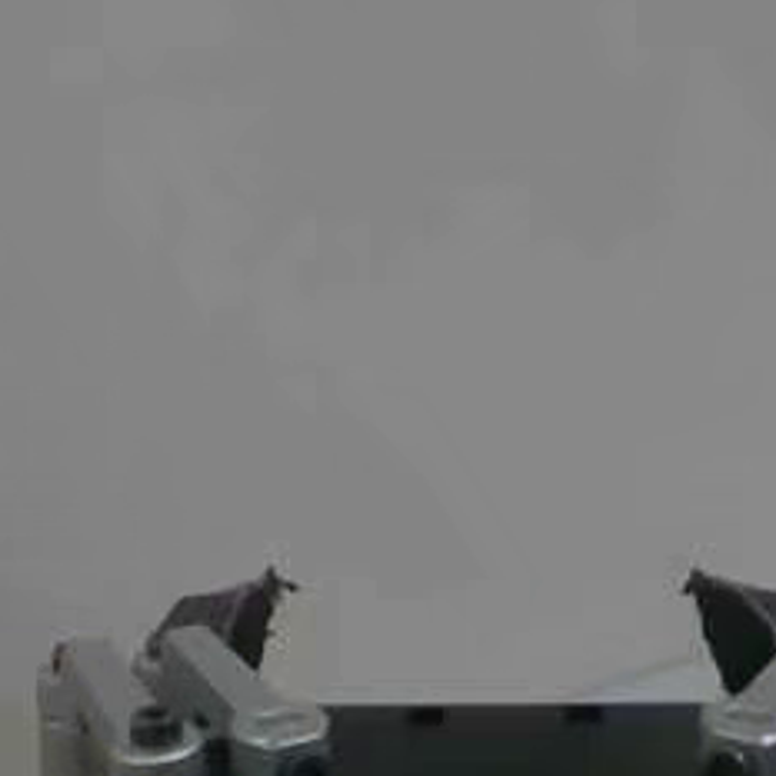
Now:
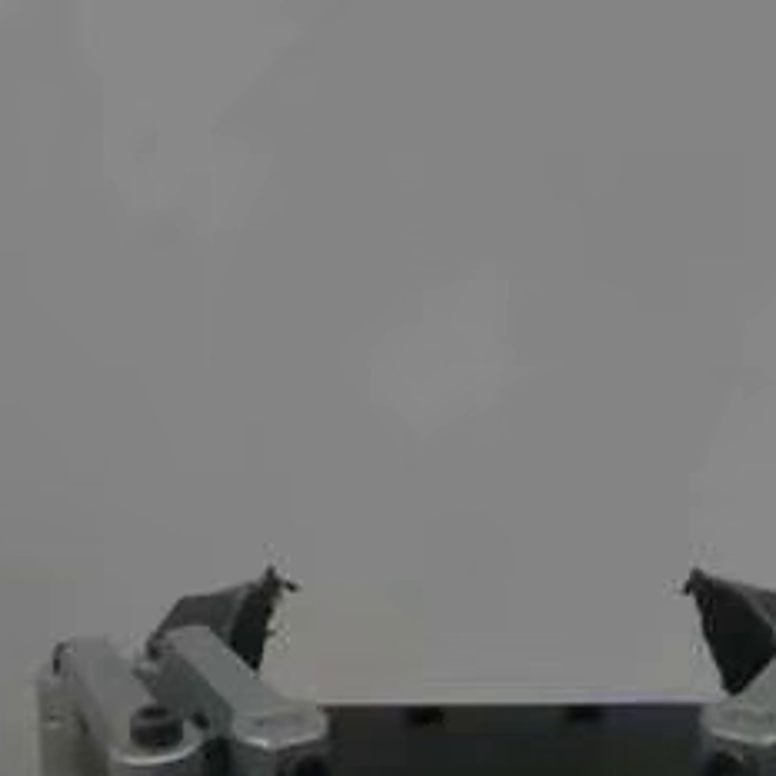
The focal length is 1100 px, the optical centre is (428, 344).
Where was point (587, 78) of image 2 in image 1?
[539, 39]
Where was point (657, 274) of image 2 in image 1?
[606, 236]
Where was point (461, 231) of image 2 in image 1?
[412, 190]
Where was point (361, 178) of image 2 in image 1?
[313, 135]
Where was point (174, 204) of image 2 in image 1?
[126, 159]
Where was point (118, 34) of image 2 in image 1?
out of view
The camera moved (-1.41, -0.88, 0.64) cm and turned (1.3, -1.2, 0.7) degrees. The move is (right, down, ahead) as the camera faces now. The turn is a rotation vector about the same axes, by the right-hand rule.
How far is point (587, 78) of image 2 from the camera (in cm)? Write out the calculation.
Same point in image 1: (539, 39)
Lens distortion: small
Without the rotation = (539, 39) rotated by (-1.3, 1.2, -0.7) degrees = (558, 64)
Parallax in x = 558 - 587 = -29 px
Pixels from centre = 558 - 428 = 130 px
Depth = (focal length * move right - pixels from centre * move ahead) / parallax = (1100 * (-1.41) - 130 * 0.64) / (-29) = (-1551 - 83.2) / (-29) = -1634.2 / (-29) = 56.4 cm
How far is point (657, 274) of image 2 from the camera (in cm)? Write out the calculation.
Same point in image 1: (606, 236)
Lens distortion: small
Without the rotation = (606, 236) rotated by (-1.3, 1.2, -0.7) degrees = (628, 258)
Parallax in x = 628 - 657 = -29 px
Pixels from centre = 628 - 428 = 200 px
Depth = (focal length * move right - pixels from centre * move ahead) / parallax = (1100 * (-1.41) - 200 * 0.64) / (-29) = (-1551 - 128) / (-29) = -1679 / (-29) = 57.9 cm
